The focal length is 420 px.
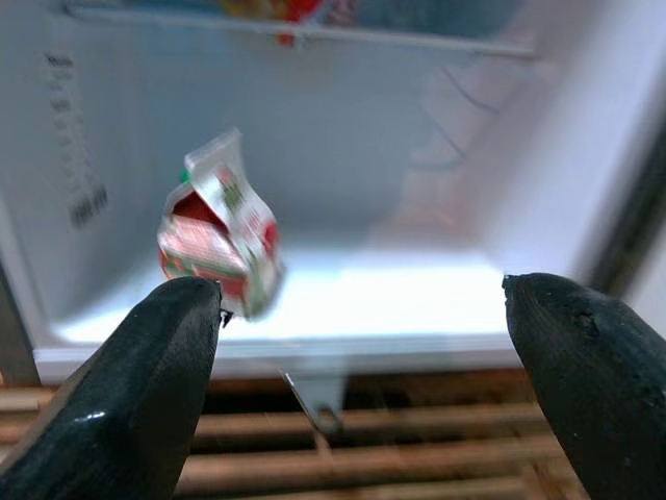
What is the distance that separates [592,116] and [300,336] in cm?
24.1

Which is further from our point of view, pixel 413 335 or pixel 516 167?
pixel 516 167

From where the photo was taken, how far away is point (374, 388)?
286 mm

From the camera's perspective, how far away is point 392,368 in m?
0.282

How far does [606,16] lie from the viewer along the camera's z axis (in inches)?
10.40

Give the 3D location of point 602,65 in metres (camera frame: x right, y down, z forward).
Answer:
(0.171, -0.116, 0.267)

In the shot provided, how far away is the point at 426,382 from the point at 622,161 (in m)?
0.186

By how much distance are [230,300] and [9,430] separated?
5.64 inches

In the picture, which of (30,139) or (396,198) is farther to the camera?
(396,198)

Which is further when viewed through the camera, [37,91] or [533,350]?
[37,91]

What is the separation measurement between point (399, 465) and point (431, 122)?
307 mm

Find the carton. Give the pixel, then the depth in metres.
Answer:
[220,240], 0.251 metres

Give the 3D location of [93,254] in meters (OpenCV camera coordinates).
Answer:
(-0.169, 0.005, 0.294)

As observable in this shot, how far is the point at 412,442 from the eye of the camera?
26.4 cm

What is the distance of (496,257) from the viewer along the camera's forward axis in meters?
0.372

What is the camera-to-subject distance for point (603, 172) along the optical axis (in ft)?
0.877

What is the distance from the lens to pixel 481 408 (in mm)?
286

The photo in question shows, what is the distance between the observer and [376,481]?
0.240 m
